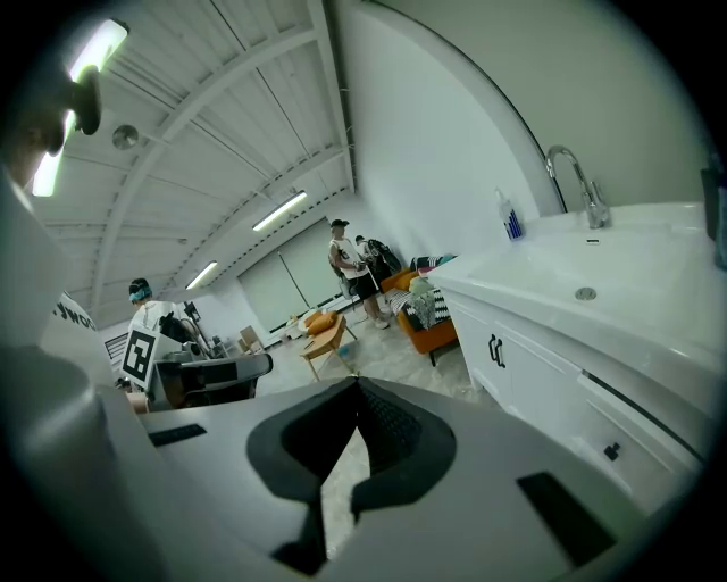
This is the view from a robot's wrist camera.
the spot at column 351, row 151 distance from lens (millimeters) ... 2489
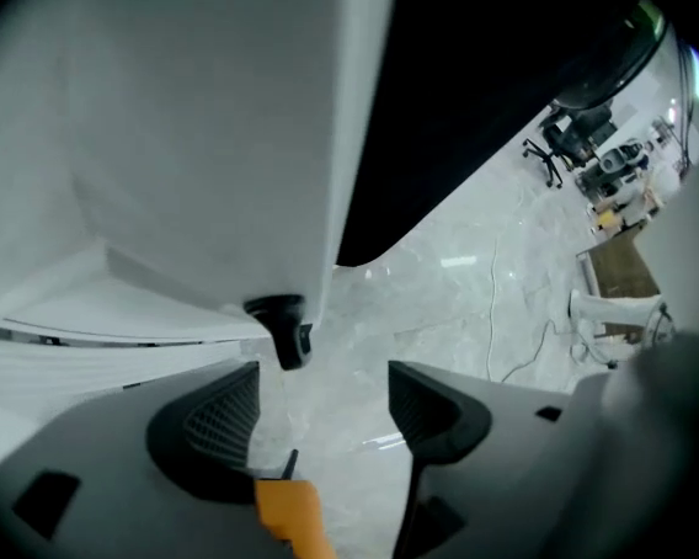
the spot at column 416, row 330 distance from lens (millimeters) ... 666
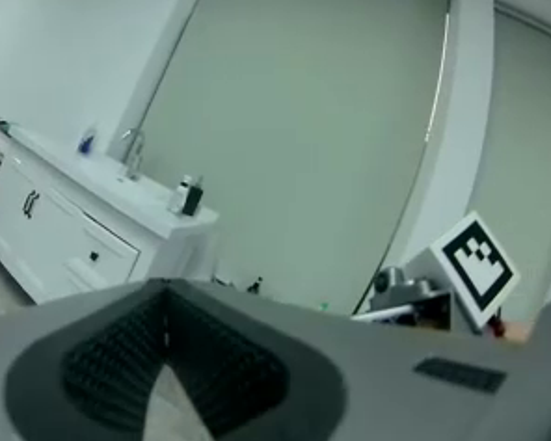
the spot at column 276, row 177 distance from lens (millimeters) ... 1507
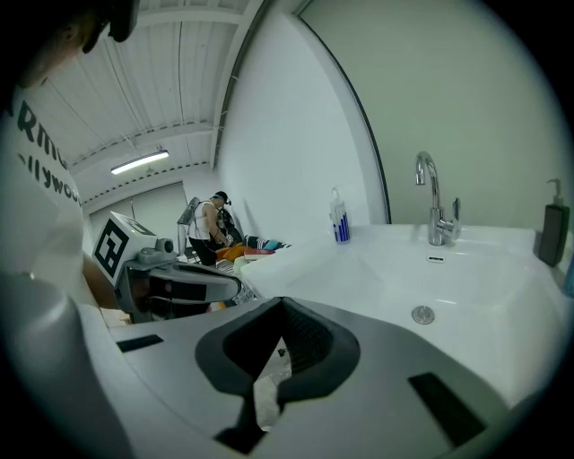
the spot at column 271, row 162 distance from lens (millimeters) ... 1036
